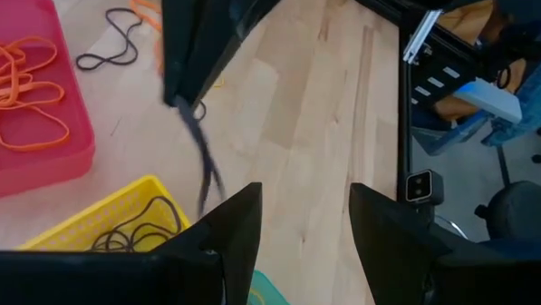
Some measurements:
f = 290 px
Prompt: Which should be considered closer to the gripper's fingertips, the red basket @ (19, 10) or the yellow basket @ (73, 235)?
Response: The yellow basket.

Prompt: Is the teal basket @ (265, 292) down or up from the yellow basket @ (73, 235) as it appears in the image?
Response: Down.

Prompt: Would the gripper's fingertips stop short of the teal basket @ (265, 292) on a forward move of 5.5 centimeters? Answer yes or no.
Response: Yes.

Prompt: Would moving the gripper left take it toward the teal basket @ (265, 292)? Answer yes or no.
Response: Yes.

